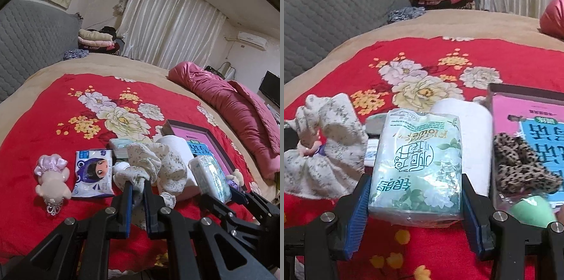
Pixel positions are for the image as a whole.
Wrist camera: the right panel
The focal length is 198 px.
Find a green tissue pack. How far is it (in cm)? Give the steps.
Pixel: (419, 164)
Endpoints: (374, 163), (461, 174)
Size in the image = sqrt((461 - 374)^2 + (174 - 163)^2) = 88 px
True size: about 5.2 cm
Distance = focal length * true size / size in the image = 198 * 5.2 / 88 = 11.7 cm
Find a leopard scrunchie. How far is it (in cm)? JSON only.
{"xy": [518, 167], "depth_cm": 19.9}
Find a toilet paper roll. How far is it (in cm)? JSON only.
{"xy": [470, 138], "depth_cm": 20.3}
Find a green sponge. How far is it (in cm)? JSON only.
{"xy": [534, 210], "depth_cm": 15.3}
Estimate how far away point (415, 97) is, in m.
0.423
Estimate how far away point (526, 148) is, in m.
0.223
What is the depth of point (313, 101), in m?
0.161
